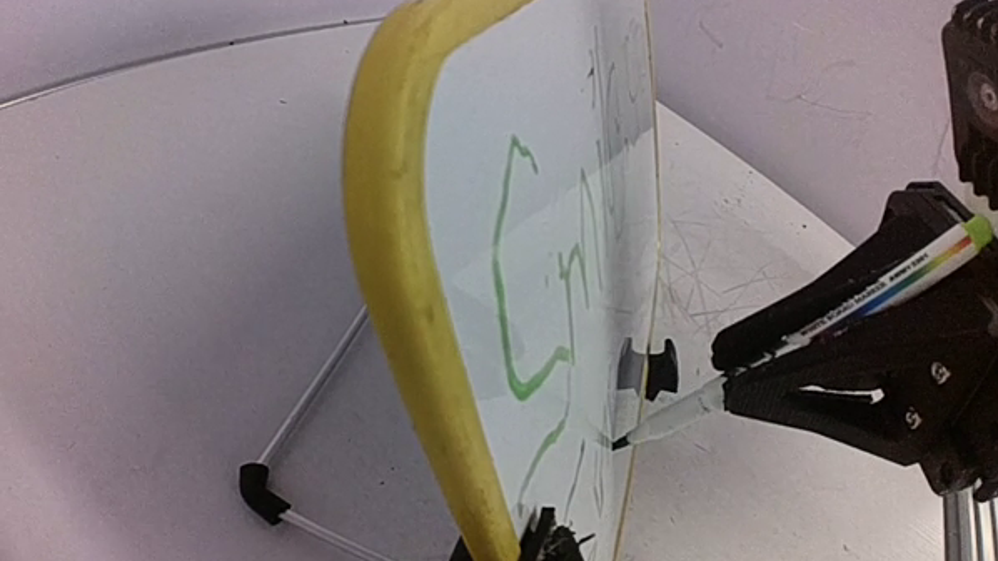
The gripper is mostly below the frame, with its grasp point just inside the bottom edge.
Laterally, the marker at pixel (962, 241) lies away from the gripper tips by 12 cm to the right.
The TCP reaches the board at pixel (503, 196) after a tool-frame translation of 0 cm to the left, 6 cm up and 1 cm forward.
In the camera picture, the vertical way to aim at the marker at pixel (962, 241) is up.
